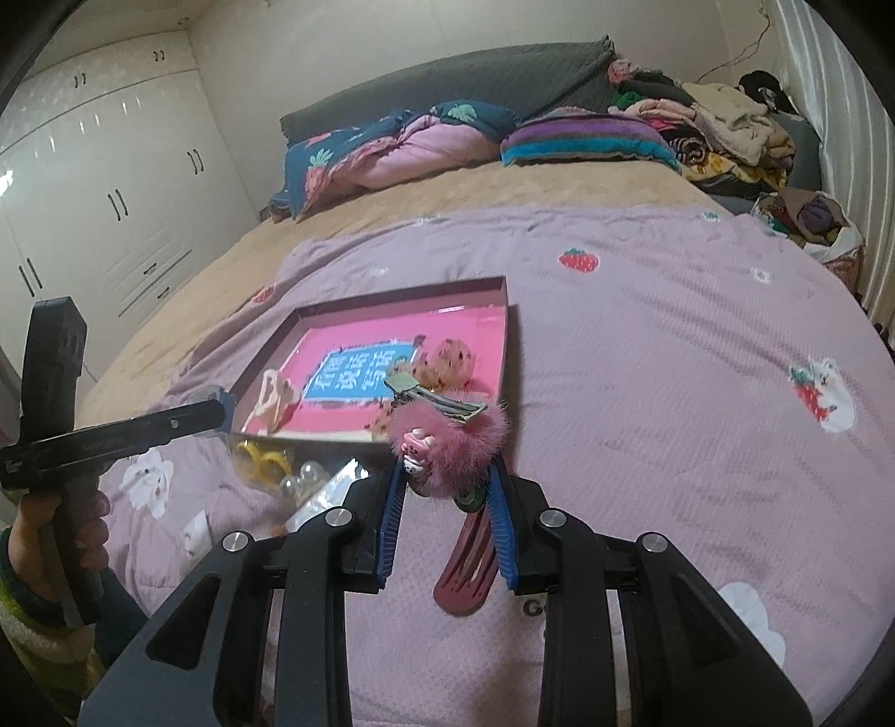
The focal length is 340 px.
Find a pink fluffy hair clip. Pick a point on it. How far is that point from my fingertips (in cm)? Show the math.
Where the fingertips would meet: at (447, 462), depth ≈ 12.9 cm
Pink fluffy hair clip: at (446, 455), depth ≈ 10.0 cm
Forward = object depth - fingertip depth = 10.0 - 12.9 = -2.9 cm
Right of the fingertips ≈ -0.1 cm
Down from the fingertips ≈ -1.0 cm
Distance = √(forward² + right² + down²) = √((-2.9)² + (-0.1)² + (-1.0)²) = 3.1 cm
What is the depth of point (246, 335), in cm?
48.9
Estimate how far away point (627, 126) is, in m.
0.827
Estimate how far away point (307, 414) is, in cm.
33.7
